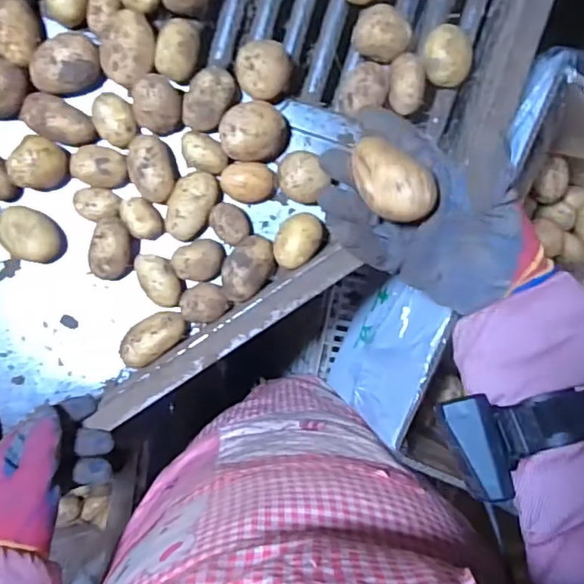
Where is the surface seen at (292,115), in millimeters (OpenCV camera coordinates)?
(0, -168, 521)

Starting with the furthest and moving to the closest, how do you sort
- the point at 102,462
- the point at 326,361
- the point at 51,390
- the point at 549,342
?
1. the point at 326,361
2. the point at 51,390
3. the point at 102,462
4. the point at 549,342

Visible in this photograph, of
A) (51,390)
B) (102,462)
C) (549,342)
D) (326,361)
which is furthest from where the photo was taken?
(326,361)

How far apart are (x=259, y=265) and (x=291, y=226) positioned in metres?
0.04

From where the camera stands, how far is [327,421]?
0.56 metres

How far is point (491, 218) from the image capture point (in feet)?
1.18

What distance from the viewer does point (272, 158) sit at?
50.0 centimetres

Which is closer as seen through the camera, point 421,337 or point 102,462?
point 102,462

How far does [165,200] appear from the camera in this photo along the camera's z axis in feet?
1.65

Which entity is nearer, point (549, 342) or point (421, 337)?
point (549, 342)

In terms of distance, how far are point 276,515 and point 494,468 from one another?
15.1 centimetres

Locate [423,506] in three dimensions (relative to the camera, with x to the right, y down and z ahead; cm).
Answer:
(10.1, 16.6, 41.6)

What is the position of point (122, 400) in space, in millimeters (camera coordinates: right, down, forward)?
(-153, 98, 480)

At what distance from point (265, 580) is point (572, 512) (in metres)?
0.20

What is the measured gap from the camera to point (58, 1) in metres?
0.46

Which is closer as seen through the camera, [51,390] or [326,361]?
[51,390]

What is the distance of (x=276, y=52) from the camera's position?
0.48 m

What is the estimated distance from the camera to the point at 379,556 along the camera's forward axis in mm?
274

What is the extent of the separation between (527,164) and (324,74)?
206 millimetres

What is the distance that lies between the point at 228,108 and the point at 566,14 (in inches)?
61.38

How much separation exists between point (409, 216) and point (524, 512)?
8.22 inches

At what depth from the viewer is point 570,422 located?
346 millimetres

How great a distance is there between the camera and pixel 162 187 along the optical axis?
0.49m
